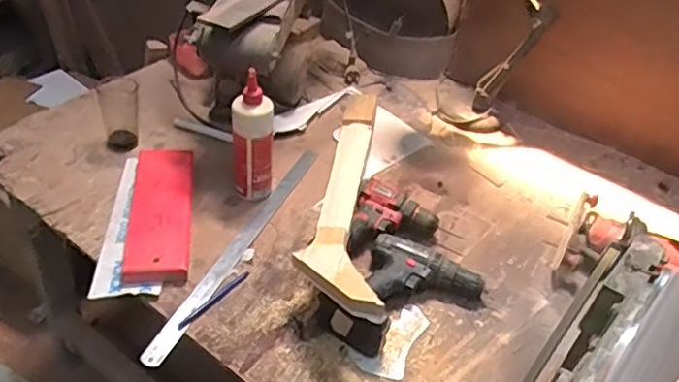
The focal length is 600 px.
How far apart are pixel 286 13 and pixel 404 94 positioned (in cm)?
39.4

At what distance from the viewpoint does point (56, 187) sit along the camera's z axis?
39.86 inches

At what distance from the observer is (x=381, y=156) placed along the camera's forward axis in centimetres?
115.2

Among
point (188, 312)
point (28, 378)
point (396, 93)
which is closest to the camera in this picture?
point (188, 312)

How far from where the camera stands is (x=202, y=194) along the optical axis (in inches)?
40.39

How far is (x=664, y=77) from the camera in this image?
1.12 meters

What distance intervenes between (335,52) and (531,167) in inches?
20.83

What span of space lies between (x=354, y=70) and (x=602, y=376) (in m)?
0.94

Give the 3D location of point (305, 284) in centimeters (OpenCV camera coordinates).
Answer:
(-5.3, 14.3, 91.0)

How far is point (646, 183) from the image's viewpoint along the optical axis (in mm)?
1181

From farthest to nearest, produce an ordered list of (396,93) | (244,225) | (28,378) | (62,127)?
(28,378) → (396,93) → (62,127) → (244,225)

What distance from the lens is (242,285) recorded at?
89.8 centimetres

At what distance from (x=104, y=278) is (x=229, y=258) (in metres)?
0.18

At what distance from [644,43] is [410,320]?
0.70m

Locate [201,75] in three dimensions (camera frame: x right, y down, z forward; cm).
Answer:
(-30.4, -25.5, 131.4)

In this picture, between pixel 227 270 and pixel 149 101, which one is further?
pixel 149 101

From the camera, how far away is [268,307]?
0.87 m

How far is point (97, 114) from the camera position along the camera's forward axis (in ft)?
3.61

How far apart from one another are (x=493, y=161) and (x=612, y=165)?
0.805 ft

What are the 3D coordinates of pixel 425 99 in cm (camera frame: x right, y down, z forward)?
(18.8, -20.1, 130.8)

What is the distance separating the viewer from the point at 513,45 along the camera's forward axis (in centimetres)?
116.4

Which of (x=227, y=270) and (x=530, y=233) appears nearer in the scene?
(x=227, y=270)

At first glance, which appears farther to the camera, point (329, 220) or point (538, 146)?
point (538, 146)
